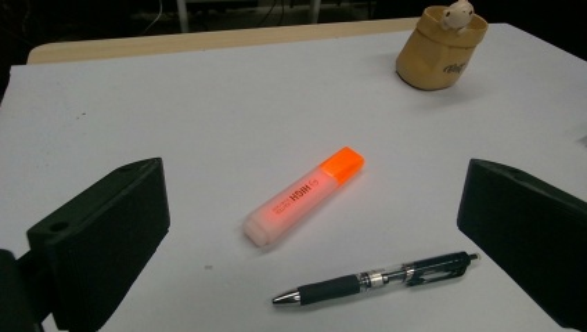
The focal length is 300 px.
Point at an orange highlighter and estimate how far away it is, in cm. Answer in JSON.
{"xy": [305, 198], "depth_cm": 22.1}
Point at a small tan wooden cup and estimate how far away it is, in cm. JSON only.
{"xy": [439, 47], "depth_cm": 34.1}
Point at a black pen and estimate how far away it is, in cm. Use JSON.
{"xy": [377, 277], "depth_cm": 19.3}
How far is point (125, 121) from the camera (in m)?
0.28
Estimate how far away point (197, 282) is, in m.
0.18
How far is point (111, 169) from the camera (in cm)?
23.7
